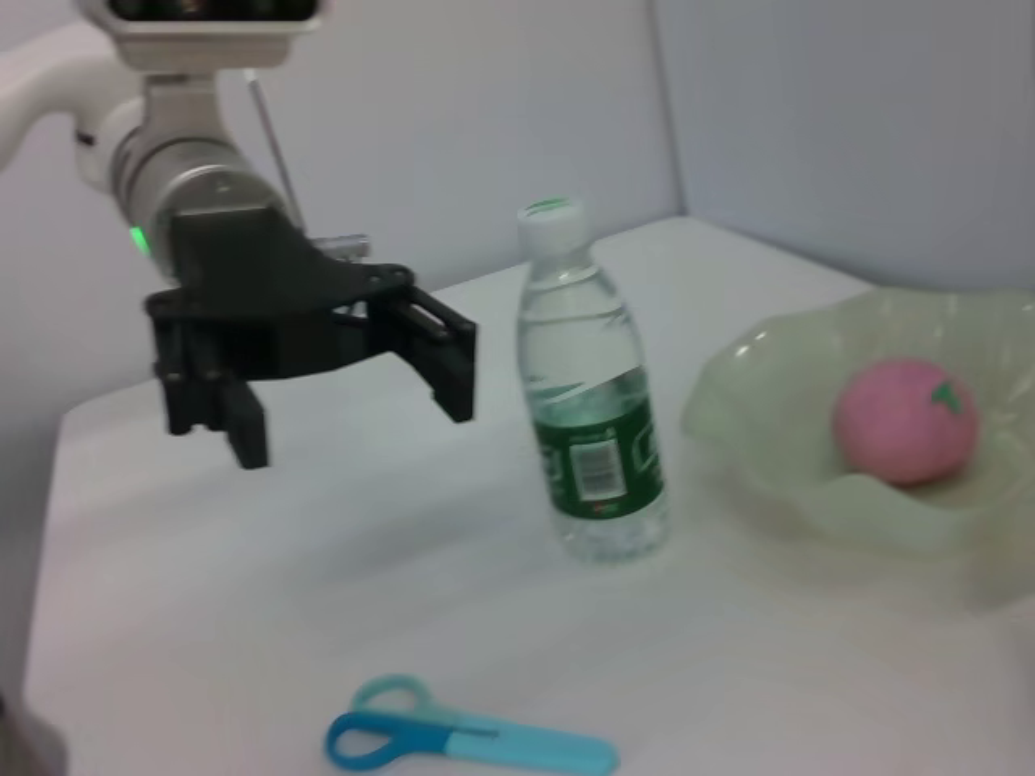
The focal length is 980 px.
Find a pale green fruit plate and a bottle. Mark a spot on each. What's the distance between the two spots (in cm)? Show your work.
Pale green fruit plate: pixel (760, 404), depth ≈ 54.1 cm
Bottle: pixel (579, 351), depth ≈ 44.1 cm
Gap across the image ≈ 10.8 cm
Depth gap = 54.1 − 44.1 = 10.0 cm
Total distance = √(gap across the image² + depth gap²) = √(10.8² + 10.0²) = 14.7 cm
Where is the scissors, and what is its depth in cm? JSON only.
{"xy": [429, 728], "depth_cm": 40.5}
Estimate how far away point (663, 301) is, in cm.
77.8
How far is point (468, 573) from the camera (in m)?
0.51
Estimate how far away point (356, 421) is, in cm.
69.3
